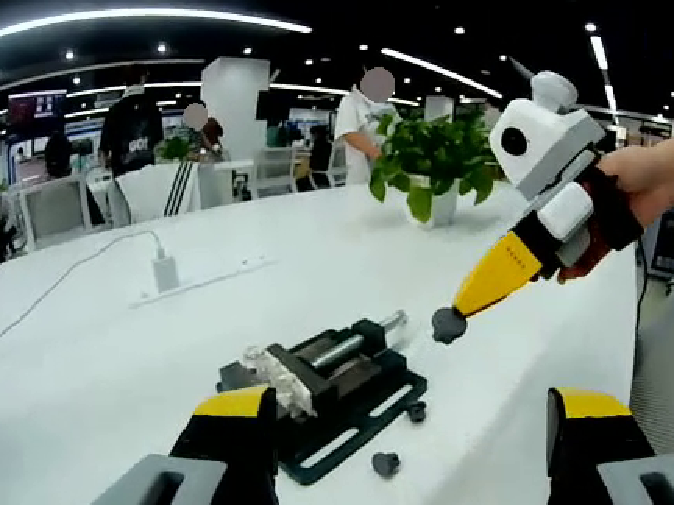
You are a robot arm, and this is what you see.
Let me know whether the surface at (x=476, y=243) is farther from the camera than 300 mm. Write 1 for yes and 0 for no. 1
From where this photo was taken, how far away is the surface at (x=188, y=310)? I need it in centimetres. 44.5
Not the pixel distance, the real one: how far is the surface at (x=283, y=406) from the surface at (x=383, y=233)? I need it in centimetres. 61.8
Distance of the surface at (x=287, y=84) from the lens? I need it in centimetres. 530.4
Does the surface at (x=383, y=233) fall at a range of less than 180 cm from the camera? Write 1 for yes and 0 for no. 1
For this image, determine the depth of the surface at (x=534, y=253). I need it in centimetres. 15.1
